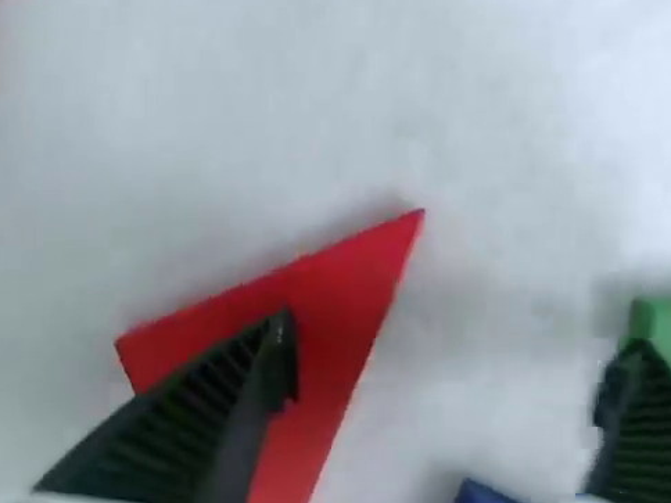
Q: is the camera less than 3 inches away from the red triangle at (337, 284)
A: No
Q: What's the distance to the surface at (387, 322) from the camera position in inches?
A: 5.5
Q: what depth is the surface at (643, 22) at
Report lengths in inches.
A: 5.0
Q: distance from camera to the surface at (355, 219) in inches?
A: 5.3
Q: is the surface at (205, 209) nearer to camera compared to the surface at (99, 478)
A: No
